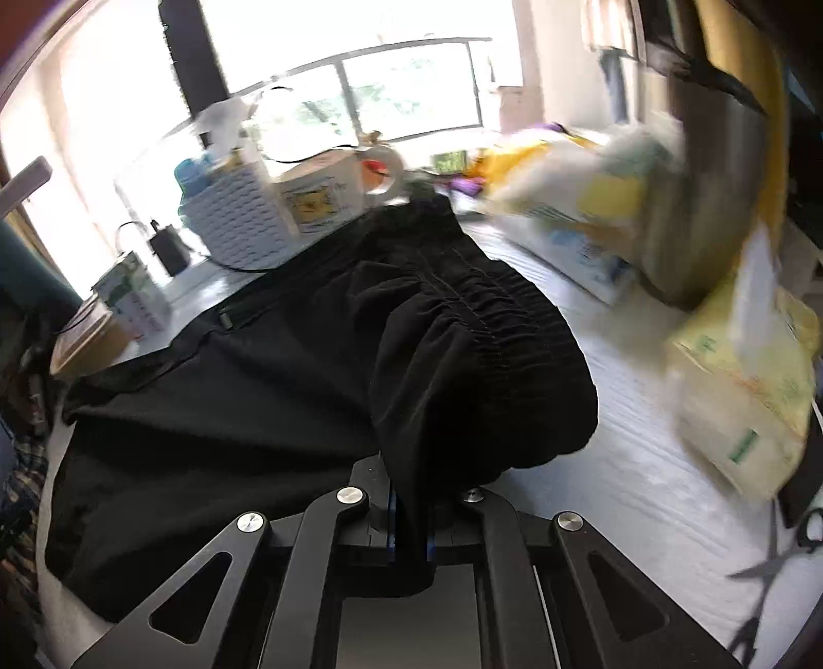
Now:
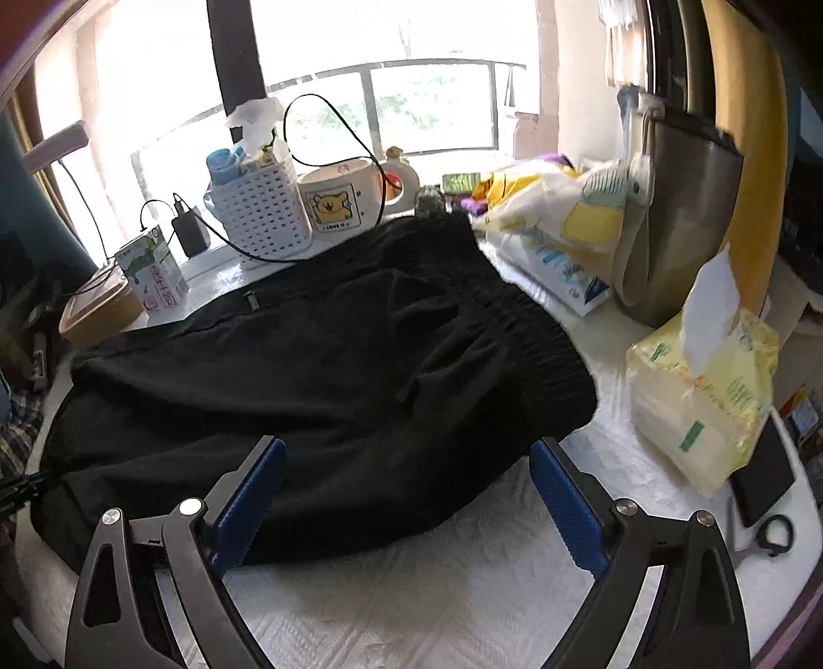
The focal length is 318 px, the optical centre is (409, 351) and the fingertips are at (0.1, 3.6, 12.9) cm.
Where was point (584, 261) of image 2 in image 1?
[604, 240]
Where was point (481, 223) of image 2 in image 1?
[480, 204]
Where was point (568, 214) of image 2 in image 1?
[583, 187]
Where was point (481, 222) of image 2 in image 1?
[479, 203]
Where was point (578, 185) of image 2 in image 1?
[593, 154]
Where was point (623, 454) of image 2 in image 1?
[667, 466]
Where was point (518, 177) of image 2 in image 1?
[518, 149]
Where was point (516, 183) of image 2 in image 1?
[516, 156]
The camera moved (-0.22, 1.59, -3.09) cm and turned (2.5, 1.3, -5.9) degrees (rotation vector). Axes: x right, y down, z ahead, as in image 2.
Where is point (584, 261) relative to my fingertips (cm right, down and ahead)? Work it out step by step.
Match in image 1: (604, 240)
Lens distortion: too large to triangulate
Depth ≈ 22.0 cm
Right of the camera ≈ 14.1 cm
Down from the camera ≈ -7.3 cm
Offset = (right, down, depth) − fingertips = (14.1, -7.3, 22.0) − (0.1, 3.6, 12.9) = (14.0, -10.9, 9.1) cm
Is that point where the fingertips would close? no
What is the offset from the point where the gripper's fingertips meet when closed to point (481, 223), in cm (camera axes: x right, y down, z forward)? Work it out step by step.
Match in image 1: (480, 204)
Lens distortion: small
Corrected for the turn = (480, 204) rotated by (-2.5, -1.3, 5.9) degrees = (485, 229)
Parallax in y = 229 − 223 = 6 px, too small to triangulate
Depth ≈ 21.2 cm
Right of the camera ≈ 5.2 cm
Down from the camera ≈ -9.3 cm
Offset = (right, down, depth) − fingertips = (5.2, -9.3, 21.2) − (0.1, 3.6, 12.9) = (5.1, -12.9, 8.3) cm
Is that point where the fingertips would close? no
